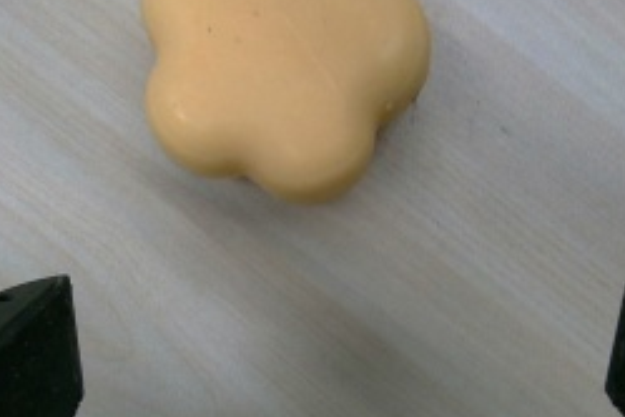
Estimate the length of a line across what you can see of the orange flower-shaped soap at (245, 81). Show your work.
Actual size ~ 5.8 cm
Opposite edges: (149, 81), (422, 81)
Size in pixels = 422 - 149 = 273 px
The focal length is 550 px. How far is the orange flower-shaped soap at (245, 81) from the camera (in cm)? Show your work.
Distance from the camera = focal length * actual size / size in pixels = 550 * 5.8 / 273 = 11.7 cm
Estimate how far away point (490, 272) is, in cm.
14.7
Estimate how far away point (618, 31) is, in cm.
14.0
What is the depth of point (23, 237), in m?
0.153
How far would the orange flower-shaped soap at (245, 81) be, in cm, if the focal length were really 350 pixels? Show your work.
Distance from the camera = focal length * actual size / size in pixels = 350 * 5.8 / 273 = 7.4 cm
